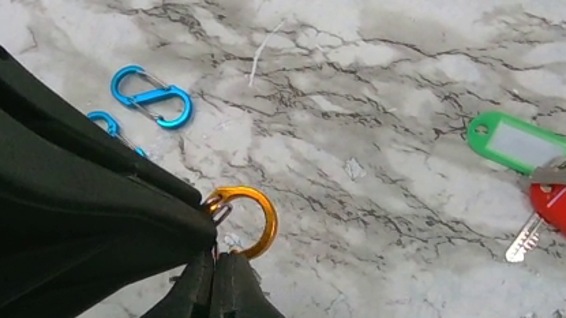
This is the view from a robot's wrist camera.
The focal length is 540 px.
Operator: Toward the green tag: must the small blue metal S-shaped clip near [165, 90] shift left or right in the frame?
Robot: right
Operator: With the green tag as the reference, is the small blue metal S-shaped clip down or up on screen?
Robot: up
